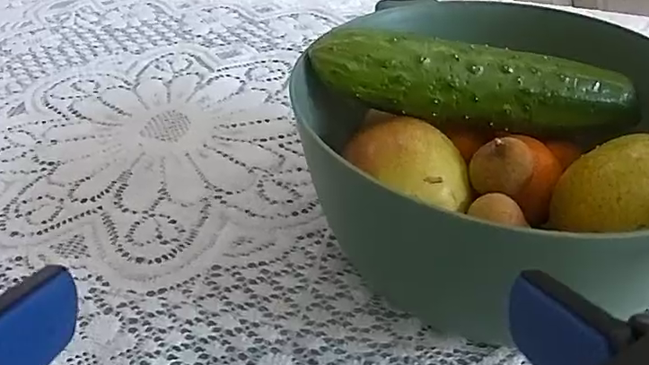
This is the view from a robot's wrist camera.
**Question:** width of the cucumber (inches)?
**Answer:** Somewhere near 1.4 inches.

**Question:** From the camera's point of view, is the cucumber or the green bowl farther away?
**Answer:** Probably the cucumber.

